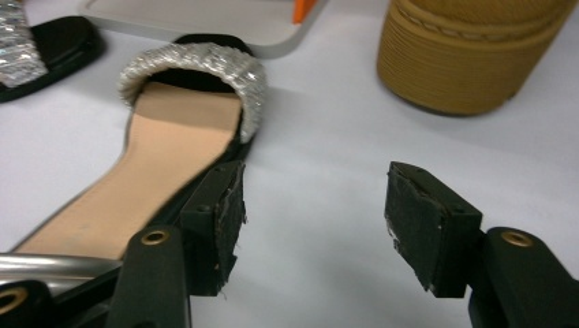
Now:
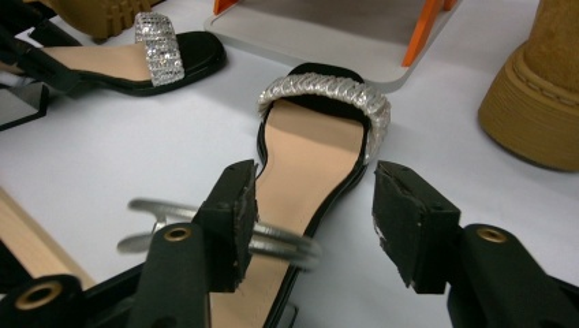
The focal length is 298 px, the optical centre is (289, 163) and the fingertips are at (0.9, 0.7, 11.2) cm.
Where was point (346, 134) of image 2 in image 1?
[221, 111]
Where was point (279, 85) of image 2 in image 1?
[131, 63]
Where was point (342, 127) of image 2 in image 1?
[217, 103]
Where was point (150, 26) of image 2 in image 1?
out of view
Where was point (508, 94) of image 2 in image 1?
[393, 35]
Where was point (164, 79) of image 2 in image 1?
[19, 78]
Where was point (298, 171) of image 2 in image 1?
[156, 163]
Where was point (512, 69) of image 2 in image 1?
[394, 4]
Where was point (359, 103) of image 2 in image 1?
[215, 69]
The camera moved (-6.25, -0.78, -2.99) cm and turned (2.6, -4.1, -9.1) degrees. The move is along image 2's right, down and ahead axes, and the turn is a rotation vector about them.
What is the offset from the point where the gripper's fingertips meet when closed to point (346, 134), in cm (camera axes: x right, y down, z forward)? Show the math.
In image 1: (221, 111)
Lens distortion: small
Corrected for the turn = (221, 111) rotated by (-2.6, 4.1, 9.1) degrees = (251, 117)
Disparity in x = 251 - 346 = -95 px
Pixels from centre = 251 - 289 = -38 px
Depth = (focal length * move right - pixels from centre * move ahead) / disparity = (298 * (-6.25) - (-38) * (-2.99)) / (-95) = (-1862.5 - 113.62) / (-95) = -1976.12 / (-95) = 20.8 cm
Right of the camera = (x - centre x) * depth / focal length = (346 - 289) * 20.8 / 298 = 4.0 cm
Down from the camera = (y - centre y) * depth / focal length = (134 - 163) * 20.8 / 298 = -2.0 cm
Offset = (right, down, depth) - fingertips = (4.0, -2.0, 20.8) - (0.9, 0.7, 11.2) = (3.1, -2.7, 9.6) cm
Between the fingers? no
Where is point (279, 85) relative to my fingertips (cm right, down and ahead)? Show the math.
In image 1: (131, 63)
Lens distortion: small
Corrected for the turn = (131, 63) rotated by (-2.6, 4.1, 9.1) degrees = (175, 60)
Disparity in x = 175 - 279 = -104 px
Pixels from centre = 175 - 289 = -114 px
Depth = (focal length * move right - pixels from centre * move ahead) / disparity = (298 * (-6.25) - (-114) * (-2.99)) / (-104) = (-1862.5 - 340.86) / (-104) = -2203.36 / (-104) = 21.2 cm
Right of the camera = (x - centre x) * depth / focal length = (279 - 289) * 21.2 / 298 = -0.7 cm
Down from the camera = (y - centre y) * depth / focal length = (85 - 163) * 21.2 / 298 = -5.5 cm
Offset = (right, down, depth) - fingertips = (-0.7, -5.5, 21.2) - (0.9, 0.7, 11.2) = (-1.6, -6.2, 10.0) cm
Between the fingers? no
